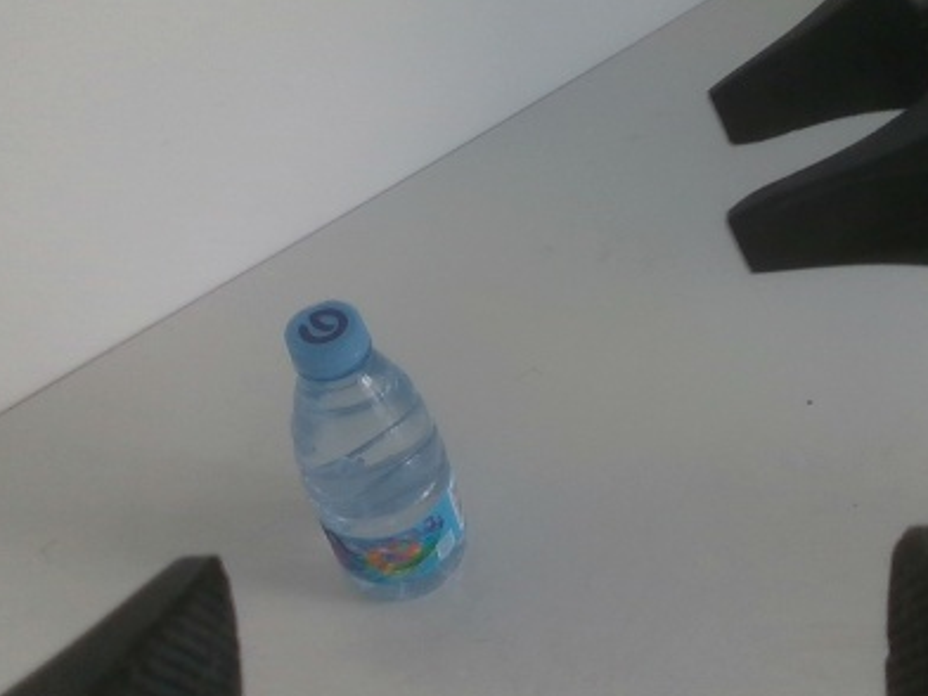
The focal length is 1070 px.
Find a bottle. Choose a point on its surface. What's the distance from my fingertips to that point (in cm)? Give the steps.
Where the fingertips would meet: at (575, 622), depth ≈ 11.9 cm
Bottle: at (368, 448), depth ≈ 45.0 cm
Forward = object depth - fingertip depth = 45.0 - 11.9 = 33.1 cm
Right of the fingertips ≈ -7.6 cm
Down from the fingertips ≈ 1.3 cm
Straight-line distance = √(forward² + right² + down²) = √(33.1² + (-7.6)² + 1.3²) = 34.0 cm
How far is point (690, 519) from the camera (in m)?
0.531
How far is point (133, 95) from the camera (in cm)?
60.9
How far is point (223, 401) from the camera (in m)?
0.643
